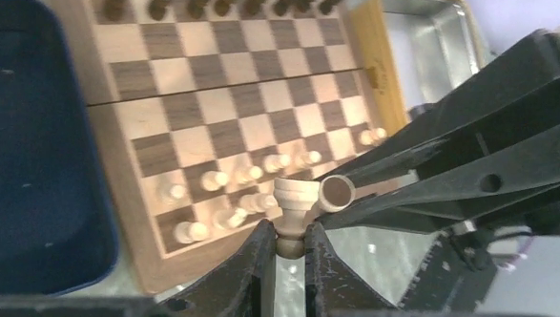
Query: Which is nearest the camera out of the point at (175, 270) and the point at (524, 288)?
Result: point at (175, 270)
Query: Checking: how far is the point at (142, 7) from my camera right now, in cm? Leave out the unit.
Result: 33.9
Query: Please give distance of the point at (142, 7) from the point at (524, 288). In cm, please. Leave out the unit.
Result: 63.2
